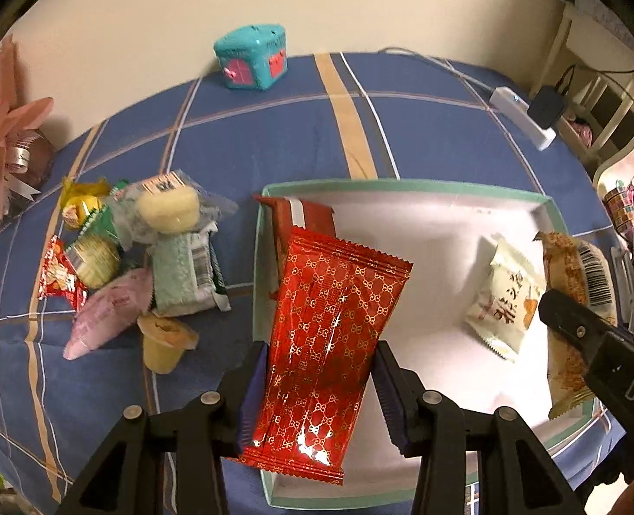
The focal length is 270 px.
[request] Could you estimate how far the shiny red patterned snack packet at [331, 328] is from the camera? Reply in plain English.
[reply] Close to 4.3 inches.
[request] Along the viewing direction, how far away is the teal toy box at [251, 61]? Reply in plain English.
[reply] 10.3 inches, roughly.
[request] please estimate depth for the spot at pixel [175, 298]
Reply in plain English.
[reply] Looks like 6.8 inches.
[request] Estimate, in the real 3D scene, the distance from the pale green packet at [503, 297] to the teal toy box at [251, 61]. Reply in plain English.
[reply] Roughly 14.4 inches in a straight line.
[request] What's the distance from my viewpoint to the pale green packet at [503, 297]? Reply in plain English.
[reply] That's 6.5 inches.
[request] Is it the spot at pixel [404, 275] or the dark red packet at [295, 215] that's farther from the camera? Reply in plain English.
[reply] The dark red packet at [295, 215].
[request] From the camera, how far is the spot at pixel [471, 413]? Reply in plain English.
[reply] The depth is 2.6 inches.
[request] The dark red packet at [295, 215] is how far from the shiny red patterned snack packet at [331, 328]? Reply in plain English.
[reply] Roughly 3.5 inches.
